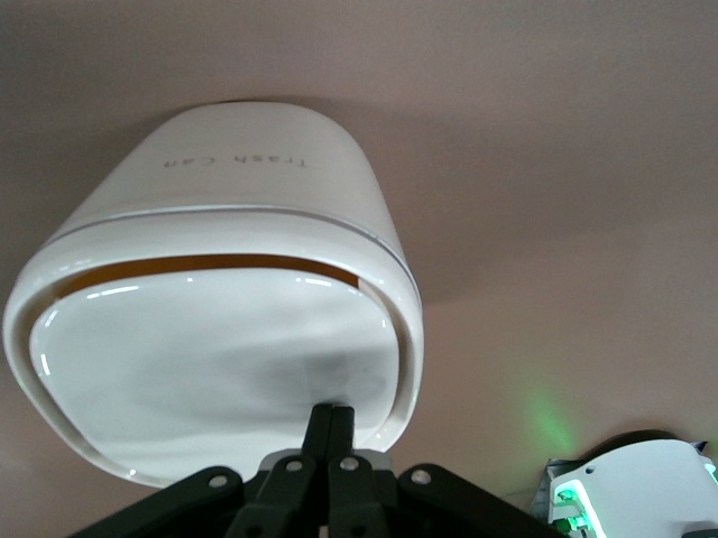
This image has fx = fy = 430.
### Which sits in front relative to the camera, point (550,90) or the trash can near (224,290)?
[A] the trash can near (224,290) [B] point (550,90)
A

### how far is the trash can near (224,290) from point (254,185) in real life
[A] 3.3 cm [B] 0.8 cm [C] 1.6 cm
A

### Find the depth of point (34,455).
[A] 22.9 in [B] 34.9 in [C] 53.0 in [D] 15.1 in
D

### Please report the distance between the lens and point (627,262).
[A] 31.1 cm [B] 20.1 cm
A

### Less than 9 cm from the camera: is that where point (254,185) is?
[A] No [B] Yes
A

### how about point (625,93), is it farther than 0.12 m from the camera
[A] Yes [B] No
A

